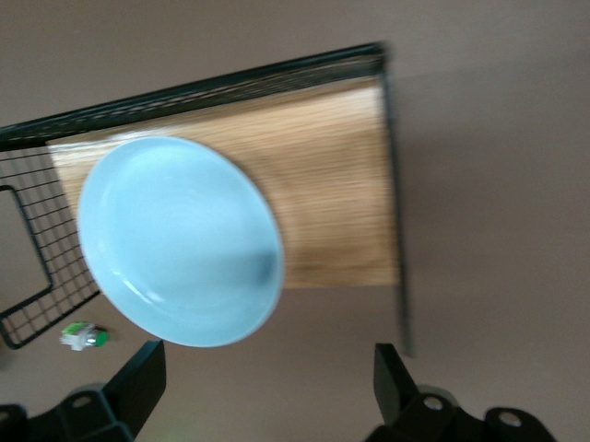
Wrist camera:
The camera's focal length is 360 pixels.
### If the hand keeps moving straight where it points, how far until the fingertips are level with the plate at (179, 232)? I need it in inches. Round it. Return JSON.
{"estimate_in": 6}

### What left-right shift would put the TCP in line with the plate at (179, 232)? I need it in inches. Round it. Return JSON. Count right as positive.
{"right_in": -4}

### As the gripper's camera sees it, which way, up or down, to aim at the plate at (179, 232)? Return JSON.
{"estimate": "up"}

